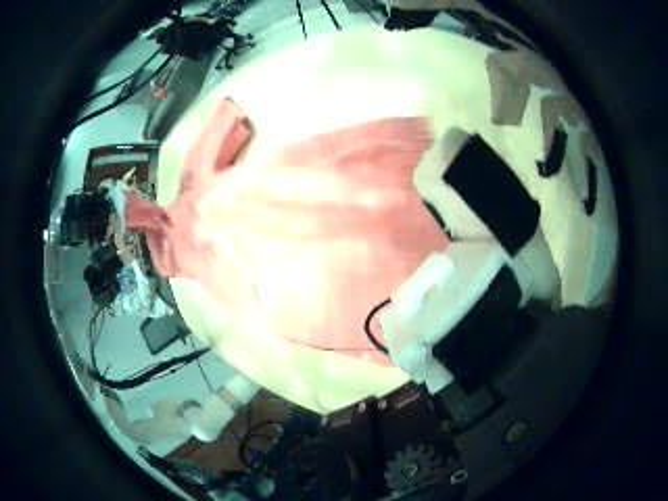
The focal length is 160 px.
Operator: I'd like the distance from the camera to the point at (370, 374).
Options: 36.4 centimetres | 18.5 centimetres | 9.4 centimetres
Robot: 18.5 centimetres
Operator: Estimate the camera's range to the point at (309, 370).
Options: 46.1 centimetres | 23.0 centimetres
Robot: 23.0 centimetres
Operator: depth check: the point at (224, 140) vs the point at (264, 355), which is farther
Options: the point at (224, 140) | the point at (264, 355)
Robot: the point at (264, 355)
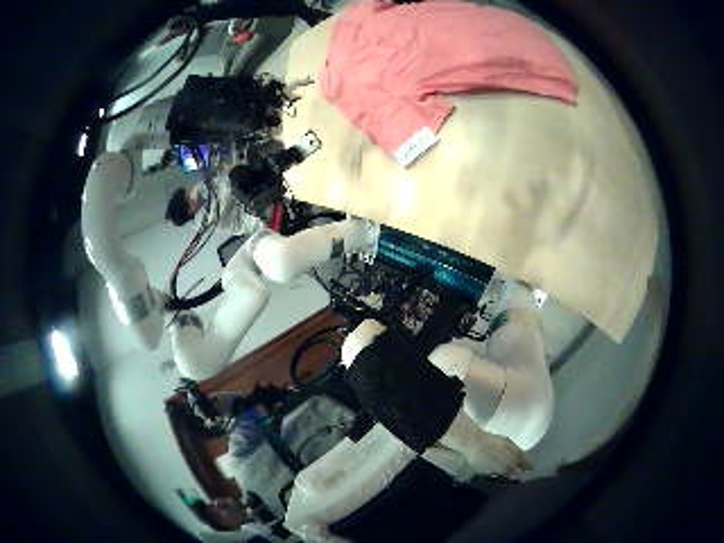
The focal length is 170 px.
Operator: I'd like the distance from the camera to the point at (492, 376).
Options: 12.2 centimetres | 7.8 centimetres | 19.2 centimetres | 5.0 centimetres
Robot: 12.2 centimetres
Operator: Estimate the camera's range to the point at (245, 250).
Options: 36.0 centimetres | 17.0 centimetres
Robot: 36.0 centimetres
Operator: depth check: the point at (372, 116) vs the point at (247, 340), which is farther
Options: the point at (247, 340) | the point at (372, 116)
Robot: the point at (247, 340)
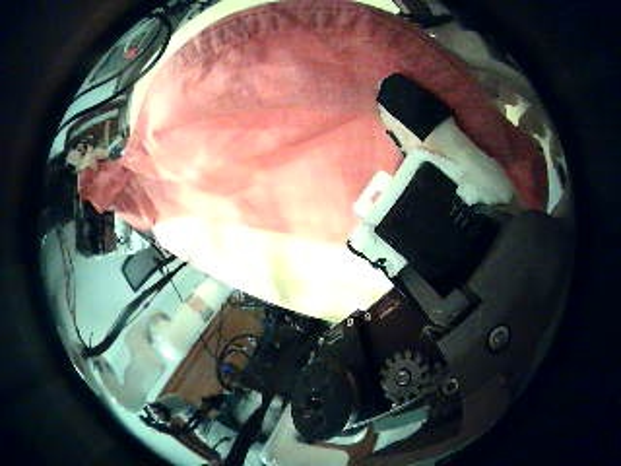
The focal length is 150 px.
Operator: I'd like the distance from the camera to the point at (340, 119).
Options: 5.6 centimetres | 12.4 centimetres
Robot: 12.4 centimetres
Operator: Estimate the camera's range to the point at (208, 131).
Options: 22.1 centimetres | 15.3 centimetres
Robot: 15.3 centimetres
Operator: depth check: the point at (294, 166) vs the point at (278, 255), which is farther
Options: the point at (294, 166) | the point at (278, 255)
Robot: the point at (278, 255)
